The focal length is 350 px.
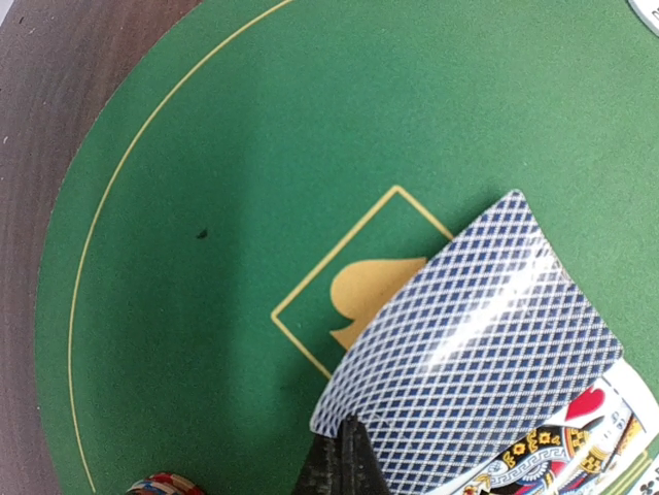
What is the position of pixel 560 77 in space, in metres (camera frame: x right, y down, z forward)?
(0.077, -0.062, 0.093)

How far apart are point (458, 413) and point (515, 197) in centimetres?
6.1

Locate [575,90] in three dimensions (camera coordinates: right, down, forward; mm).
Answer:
(82, -58, 91)

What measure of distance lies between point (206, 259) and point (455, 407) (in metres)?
0.09

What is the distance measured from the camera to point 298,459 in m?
0.10

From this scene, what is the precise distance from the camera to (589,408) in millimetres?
77

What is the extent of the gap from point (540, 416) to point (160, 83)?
18.4cm

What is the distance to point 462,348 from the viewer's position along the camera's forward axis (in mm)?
86

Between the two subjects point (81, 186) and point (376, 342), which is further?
point (81, 186)

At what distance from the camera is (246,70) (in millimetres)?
114

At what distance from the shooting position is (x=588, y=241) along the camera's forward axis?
8.8 centimetres

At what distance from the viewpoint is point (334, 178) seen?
0.10 meters

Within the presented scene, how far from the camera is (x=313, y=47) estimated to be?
0.11 metres

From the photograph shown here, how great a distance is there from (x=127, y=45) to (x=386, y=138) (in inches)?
5.89

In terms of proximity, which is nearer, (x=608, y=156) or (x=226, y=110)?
(x=608, y=156)

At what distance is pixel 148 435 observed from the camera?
0.11 m

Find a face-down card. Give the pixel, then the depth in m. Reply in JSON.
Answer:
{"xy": [484, 340], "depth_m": 0.085}

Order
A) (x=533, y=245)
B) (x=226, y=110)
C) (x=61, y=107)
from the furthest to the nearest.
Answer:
(x=61, y=107) → (x=226, y=110) → (x=533, y=245)
